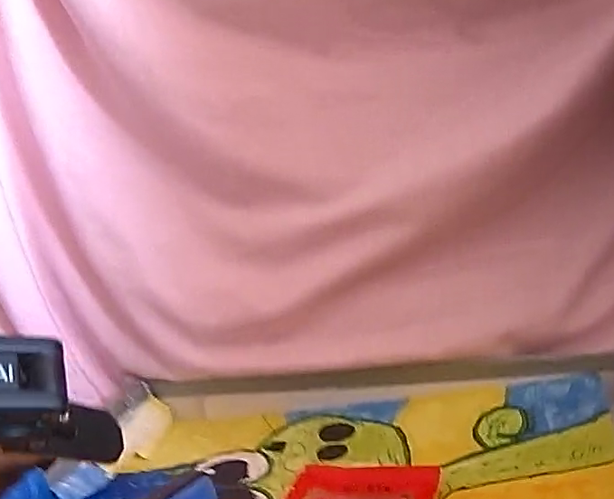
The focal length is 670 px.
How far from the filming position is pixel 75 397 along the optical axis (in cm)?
48.4

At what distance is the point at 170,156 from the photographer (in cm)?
49.5

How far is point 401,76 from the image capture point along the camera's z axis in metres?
0.473

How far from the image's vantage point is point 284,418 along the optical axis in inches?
18.09

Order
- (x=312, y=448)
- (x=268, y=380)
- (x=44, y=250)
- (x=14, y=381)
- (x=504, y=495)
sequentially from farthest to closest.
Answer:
(x=44, y=250) > (x=268, y=380) > (x=312, y=448) > (x=504, y=495) > (x=14, y=381)

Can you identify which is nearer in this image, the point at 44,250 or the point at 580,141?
the point at 580,141

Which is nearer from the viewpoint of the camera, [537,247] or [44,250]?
[537,247]

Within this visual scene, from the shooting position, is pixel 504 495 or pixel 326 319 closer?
pixel 504 495

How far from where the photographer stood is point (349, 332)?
1.471 feet

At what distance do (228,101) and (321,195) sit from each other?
103mm

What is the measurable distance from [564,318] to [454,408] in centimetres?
9.4

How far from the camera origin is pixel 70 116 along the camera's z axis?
514mm

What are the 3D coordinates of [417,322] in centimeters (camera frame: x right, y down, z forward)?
(7.3, 4.8, 43.9)

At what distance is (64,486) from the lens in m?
0.375

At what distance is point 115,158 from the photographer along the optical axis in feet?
1.653

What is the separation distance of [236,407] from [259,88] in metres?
0.232

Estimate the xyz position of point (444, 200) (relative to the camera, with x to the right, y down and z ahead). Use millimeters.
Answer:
(90, -33, 437)

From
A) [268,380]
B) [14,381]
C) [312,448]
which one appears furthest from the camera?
[268,380]

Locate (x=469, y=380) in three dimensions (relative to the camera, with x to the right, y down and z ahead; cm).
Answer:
(10.7, 8.6, 42.9)

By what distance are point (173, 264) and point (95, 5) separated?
226 mm

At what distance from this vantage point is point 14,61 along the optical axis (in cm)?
52.4

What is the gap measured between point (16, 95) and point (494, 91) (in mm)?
385
